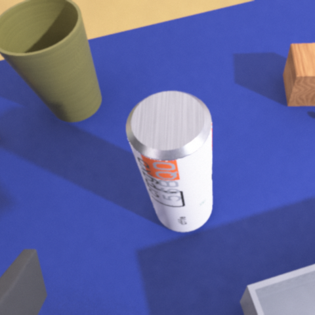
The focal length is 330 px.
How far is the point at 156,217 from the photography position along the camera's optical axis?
311 mm

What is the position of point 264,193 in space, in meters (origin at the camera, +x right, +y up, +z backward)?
(0.102, -0.034, -0.308)

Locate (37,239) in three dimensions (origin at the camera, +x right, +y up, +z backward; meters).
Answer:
(-0.112, -0.076, -0.318)

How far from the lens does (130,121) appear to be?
0.668ft

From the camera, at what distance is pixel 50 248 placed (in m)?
0.31

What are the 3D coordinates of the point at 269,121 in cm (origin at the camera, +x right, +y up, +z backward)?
(12.1, 3.9, -35.0)

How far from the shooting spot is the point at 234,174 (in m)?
0.32

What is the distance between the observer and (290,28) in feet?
1.38

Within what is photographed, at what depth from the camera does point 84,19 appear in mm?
1944

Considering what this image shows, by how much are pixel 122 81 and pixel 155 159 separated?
9.53 inches

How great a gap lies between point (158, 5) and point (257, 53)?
5.588 ft

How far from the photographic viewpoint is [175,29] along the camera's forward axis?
0.45 m

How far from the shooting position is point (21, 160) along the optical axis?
0.37 m

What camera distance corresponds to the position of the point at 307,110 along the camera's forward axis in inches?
13.79
